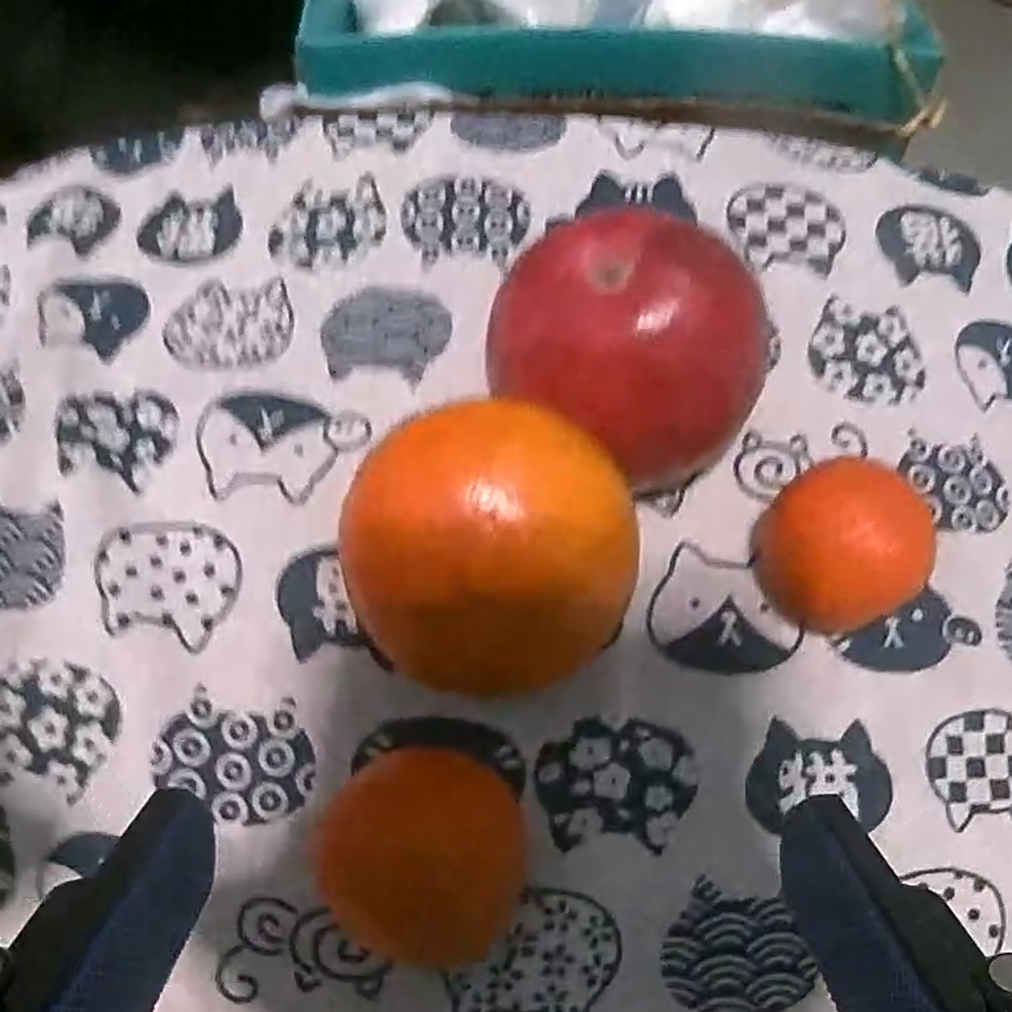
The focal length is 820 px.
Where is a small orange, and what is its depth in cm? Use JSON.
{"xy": [422, 856], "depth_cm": 15.1}
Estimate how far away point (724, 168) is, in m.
0.244
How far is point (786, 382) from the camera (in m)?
0.233
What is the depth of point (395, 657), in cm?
17.6
